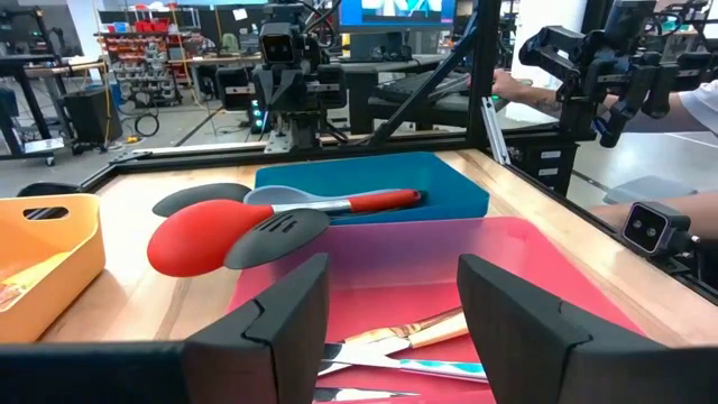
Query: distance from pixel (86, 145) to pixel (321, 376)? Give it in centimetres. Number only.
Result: 329.2
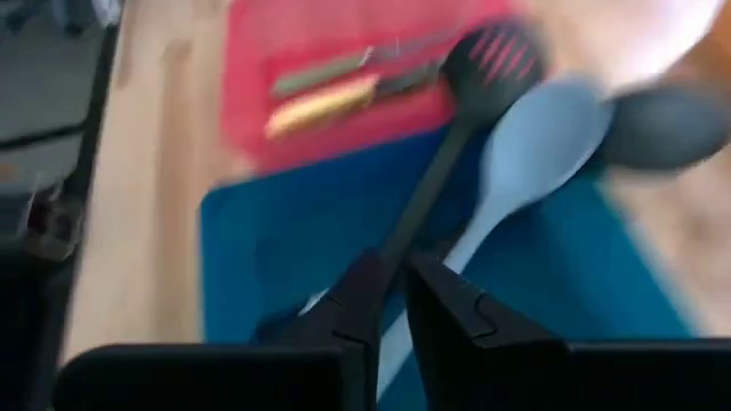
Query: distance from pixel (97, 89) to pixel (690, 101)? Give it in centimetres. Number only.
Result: 54.1
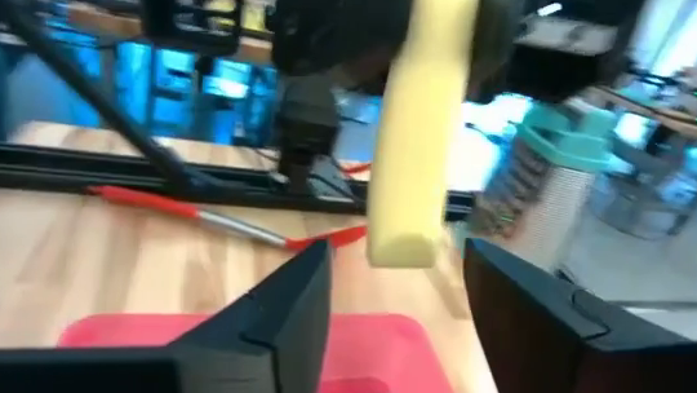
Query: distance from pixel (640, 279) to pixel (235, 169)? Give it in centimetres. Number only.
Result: 265.4
